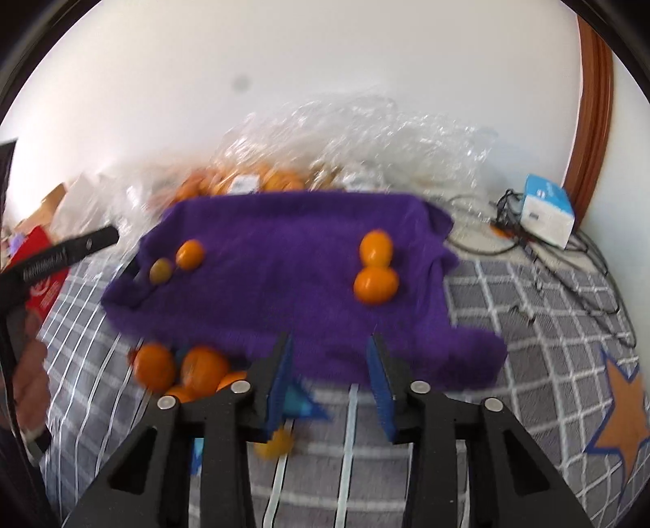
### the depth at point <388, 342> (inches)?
7.1 in

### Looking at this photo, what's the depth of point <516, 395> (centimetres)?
13.6 cm

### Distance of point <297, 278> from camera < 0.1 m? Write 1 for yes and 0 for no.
0

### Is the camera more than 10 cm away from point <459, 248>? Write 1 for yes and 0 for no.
1

